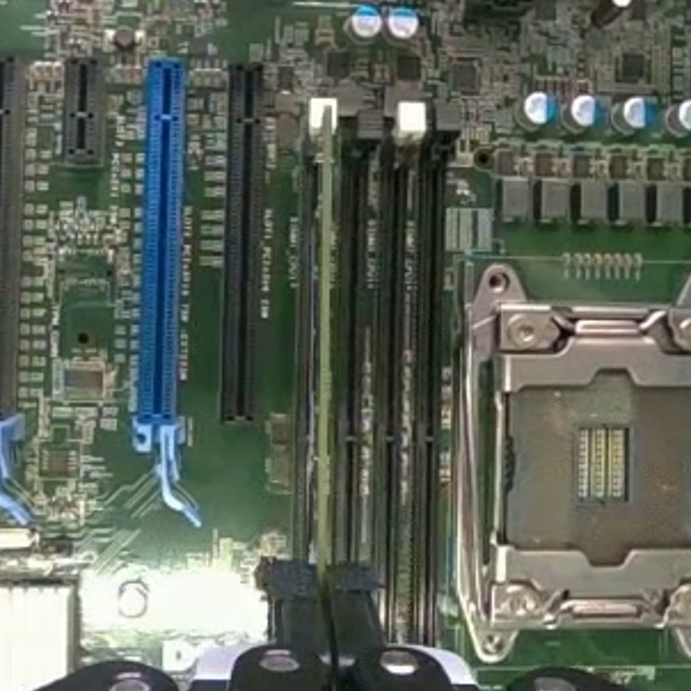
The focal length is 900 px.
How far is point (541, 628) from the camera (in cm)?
23.1
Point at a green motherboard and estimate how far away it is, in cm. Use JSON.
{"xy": [614, 211], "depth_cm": 23.5}
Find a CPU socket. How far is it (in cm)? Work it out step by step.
Position in the image: (605, 497)
Edge pixels: (608, 305), (608, 625)
Span in the image = 625 - 305 = 320 px
Physical span ≈ 8.3 cm
Depth = focal length * physical span / span in the image = 900 * 8.3 / 320 = 23.3 cm
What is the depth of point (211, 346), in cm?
23.2
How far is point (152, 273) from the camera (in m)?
0.223
